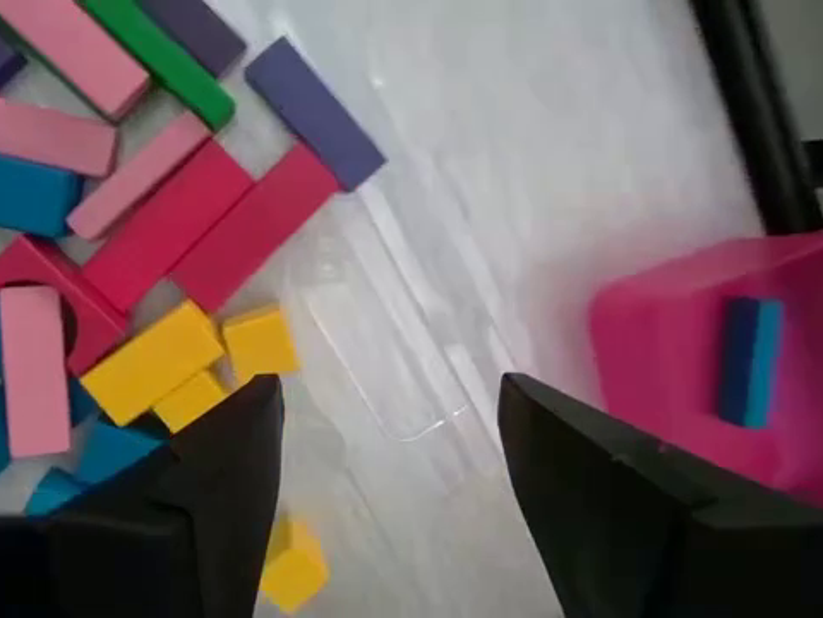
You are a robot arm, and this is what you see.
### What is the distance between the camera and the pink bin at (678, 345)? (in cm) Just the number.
33.5

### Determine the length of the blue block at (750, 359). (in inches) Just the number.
2.9

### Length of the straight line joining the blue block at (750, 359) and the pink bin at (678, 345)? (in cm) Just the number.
3.6

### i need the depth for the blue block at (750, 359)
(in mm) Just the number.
312

